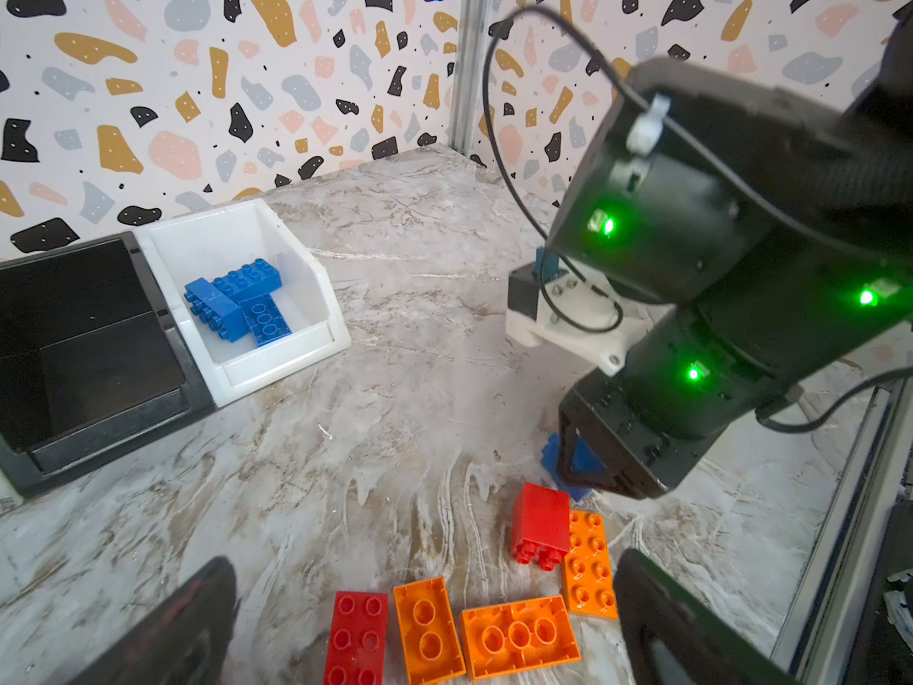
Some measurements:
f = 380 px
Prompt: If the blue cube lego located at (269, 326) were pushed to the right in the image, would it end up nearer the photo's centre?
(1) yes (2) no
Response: (1) yes

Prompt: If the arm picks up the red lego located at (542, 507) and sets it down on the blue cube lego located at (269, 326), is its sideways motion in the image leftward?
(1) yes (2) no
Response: (1) yes

